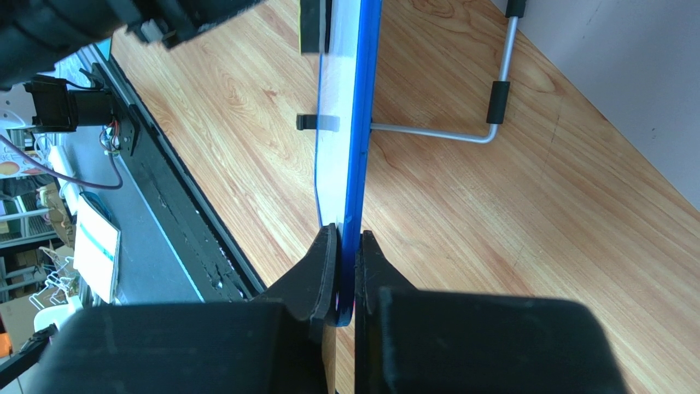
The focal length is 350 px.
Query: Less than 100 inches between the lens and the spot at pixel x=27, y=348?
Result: yep
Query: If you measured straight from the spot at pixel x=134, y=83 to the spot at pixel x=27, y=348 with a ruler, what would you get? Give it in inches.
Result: 38.8 inches
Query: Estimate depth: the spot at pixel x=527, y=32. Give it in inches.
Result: 8.4 inches
